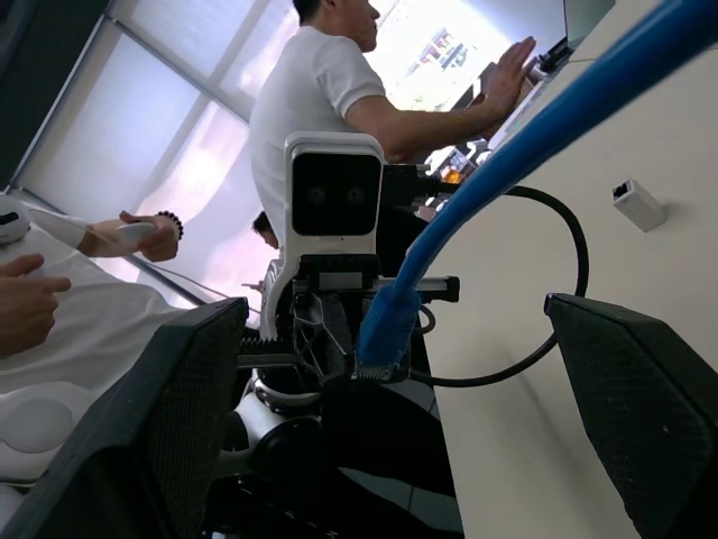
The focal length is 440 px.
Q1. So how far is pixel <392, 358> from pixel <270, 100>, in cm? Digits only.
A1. 98.5

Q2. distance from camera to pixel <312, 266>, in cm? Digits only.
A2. 19.7

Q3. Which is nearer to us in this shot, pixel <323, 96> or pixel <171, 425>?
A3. pixel <171, 425>

